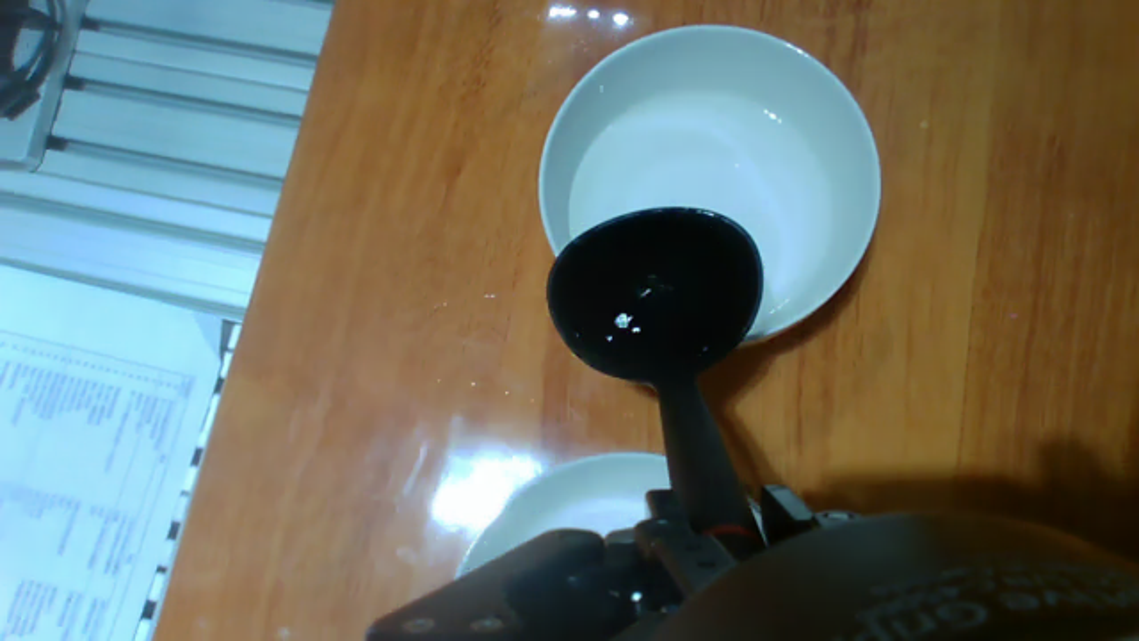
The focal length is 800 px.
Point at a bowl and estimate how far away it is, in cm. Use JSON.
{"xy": [709, 123], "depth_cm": 49.7}
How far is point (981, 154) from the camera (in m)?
0.509
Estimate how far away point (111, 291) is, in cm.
51.9
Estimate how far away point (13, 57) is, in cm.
54.9
